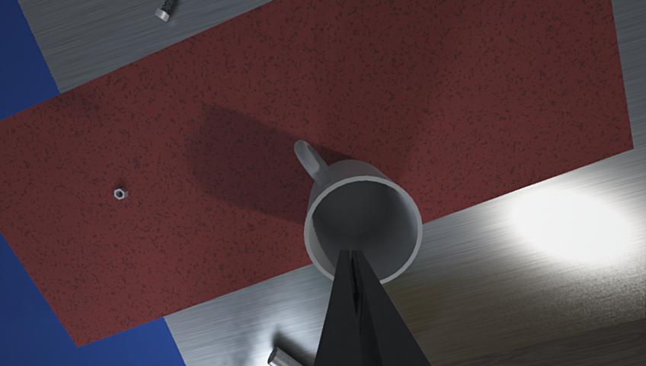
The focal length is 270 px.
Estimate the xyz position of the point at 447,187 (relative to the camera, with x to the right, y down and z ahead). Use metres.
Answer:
(0.124, 0.004, 0.268)

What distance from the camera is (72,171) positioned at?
26.5 cm

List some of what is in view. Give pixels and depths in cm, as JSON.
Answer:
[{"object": "mug", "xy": [358, 216], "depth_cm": 27.0}, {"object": "nut", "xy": [118, 194], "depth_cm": 26.8}]

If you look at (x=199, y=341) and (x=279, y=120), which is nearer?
(x=279, y=120)

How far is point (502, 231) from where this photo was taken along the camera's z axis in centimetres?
27.8

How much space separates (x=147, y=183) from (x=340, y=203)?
0.635 ft

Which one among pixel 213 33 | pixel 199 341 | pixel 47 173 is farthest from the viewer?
pixel 199 341

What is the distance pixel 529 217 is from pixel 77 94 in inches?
17.95

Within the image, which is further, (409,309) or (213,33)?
(409,309)

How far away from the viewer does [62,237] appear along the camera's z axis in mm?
279

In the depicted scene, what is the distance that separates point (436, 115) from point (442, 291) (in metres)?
0.187

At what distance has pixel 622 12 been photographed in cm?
23.6

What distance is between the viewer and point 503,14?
0.776 ft

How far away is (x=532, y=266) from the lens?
0.286m

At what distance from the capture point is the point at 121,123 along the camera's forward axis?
0.256 metres

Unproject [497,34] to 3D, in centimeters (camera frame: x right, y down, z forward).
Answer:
(15.5, -13.2, 24.0)

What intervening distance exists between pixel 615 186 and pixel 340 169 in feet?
0.927

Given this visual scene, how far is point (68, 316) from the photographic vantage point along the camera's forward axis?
0.980ft
